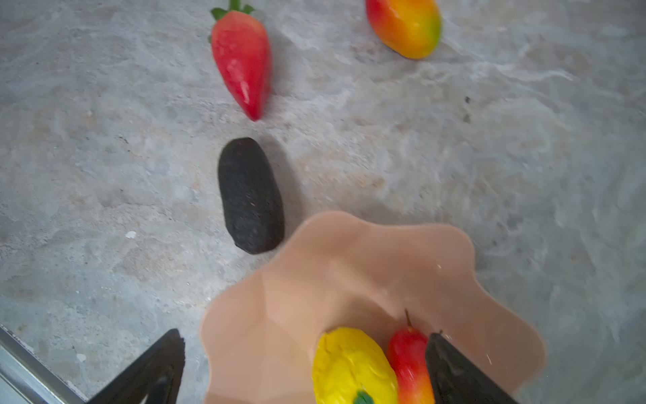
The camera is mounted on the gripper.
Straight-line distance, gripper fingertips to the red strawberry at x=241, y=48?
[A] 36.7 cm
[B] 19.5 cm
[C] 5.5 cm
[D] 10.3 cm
[B] 19.5 cm
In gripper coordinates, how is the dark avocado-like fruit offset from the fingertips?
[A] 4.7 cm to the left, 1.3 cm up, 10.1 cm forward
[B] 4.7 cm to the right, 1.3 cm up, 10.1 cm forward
[A] 4.7 cm to the left, 1.3 cm up, 10.1 cm forward
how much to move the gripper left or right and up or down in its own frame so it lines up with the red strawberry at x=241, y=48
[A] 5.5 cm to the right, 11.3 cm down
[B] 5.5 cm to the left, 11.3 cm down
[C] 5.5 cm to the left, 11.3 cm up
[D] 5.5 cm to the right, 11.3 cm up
[C] 5.5 cm to the left, 11.3 cm up
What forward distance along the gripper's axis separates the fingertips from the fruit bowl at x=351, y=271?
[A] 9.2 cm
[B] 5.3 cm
[A] 9.2 cm
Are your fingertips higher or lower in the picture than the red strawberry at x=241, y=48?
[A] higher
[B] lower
[B] lower
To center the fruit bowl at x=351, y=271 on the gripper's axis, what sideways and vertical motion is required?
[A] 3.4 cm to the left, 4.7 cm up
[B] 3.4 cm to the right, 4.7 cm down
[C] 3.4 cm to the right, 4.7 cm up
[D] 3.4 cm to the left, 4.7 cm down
[B] 3.4 cm to the right, 4.7 cm down
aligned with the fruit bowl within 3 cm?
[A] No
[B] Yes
[A] No
